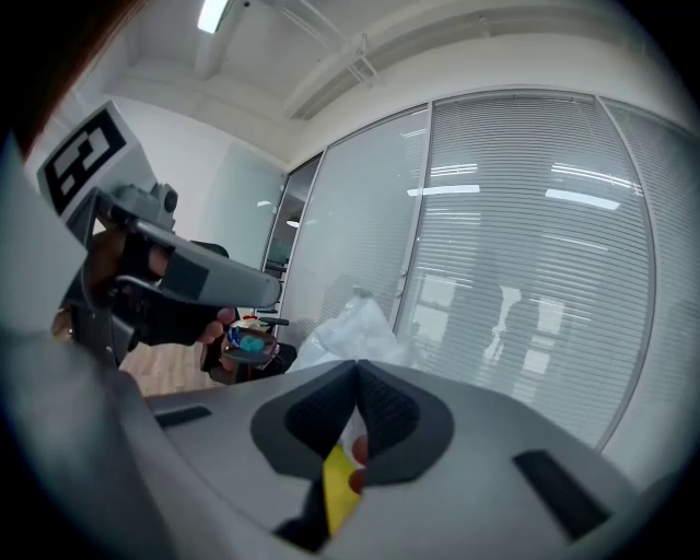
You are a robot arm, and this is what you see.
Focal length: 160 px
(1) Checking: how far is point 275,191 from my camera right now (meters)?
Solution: 2.1 m
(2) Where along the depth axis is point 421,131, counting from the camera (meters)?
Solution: 0.8 m
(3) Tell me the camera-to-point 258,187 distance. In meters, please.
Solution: 1.9 m
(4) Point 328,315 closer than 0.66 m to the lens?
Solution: Nope
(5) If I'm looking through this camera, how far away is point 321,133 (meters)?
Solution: 1.7 m
